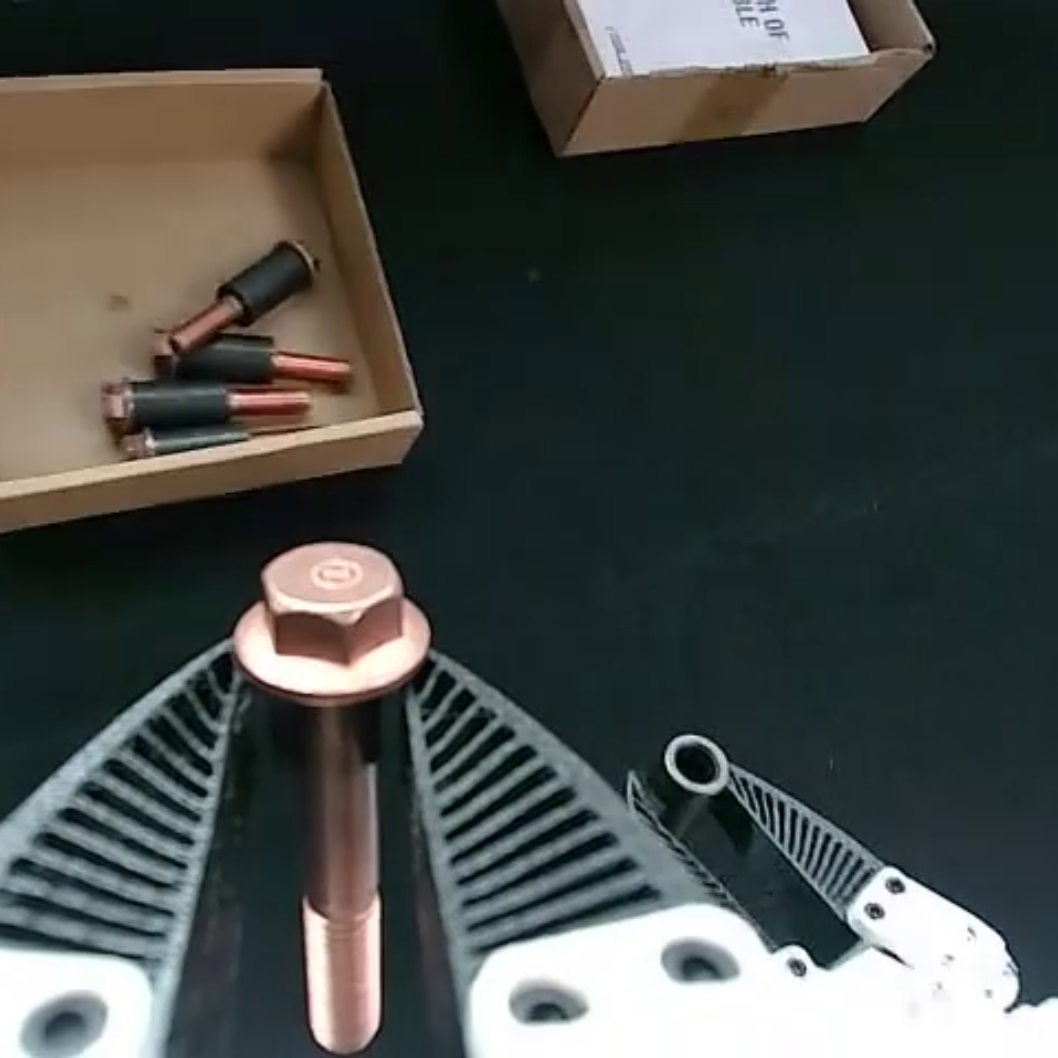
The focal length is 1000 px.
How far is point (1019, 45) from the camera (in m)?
0.62
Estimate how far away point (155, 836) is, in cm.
9.4
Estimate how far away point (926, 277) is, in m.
0.52
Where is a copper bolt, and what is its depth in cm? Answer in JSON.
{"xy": [332, 639], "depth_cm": 11.2}
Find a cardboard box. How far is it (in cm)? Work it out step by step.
Position in the image: (80, 210)
Edge pixels: (123, 76), (191, 497)
Size in pixels = √((191 − 123)² + (497 − 76)²) = 426 px
Real size ≈ 17.0 cm
Depth = focal length × real size / size in pixels = 1000 × 17.0 / 426 = 39.9 cm
